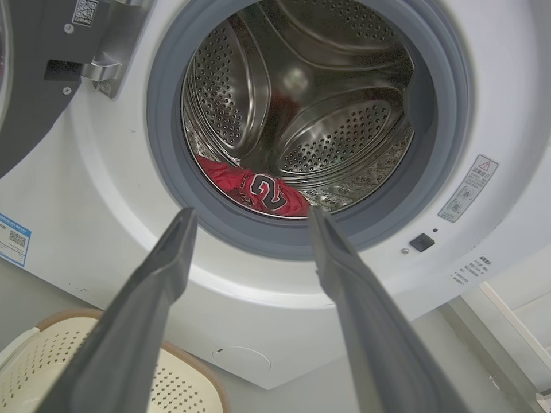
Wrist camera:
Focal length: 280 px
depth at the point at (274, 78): 25 inches.
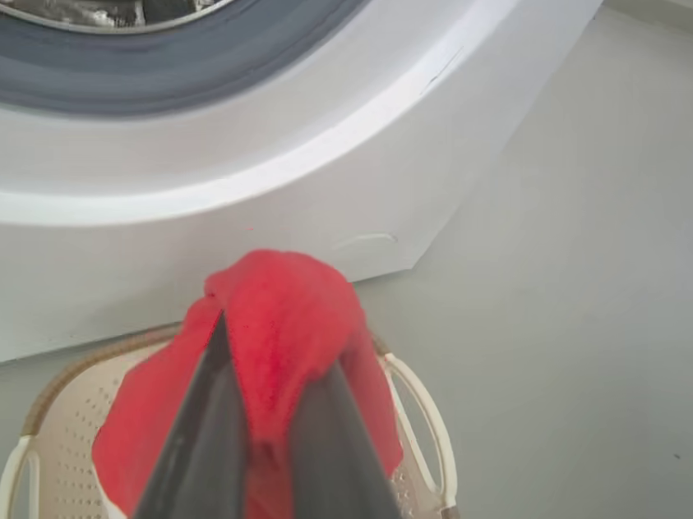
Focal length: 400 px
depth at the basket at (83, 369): 12 inches.
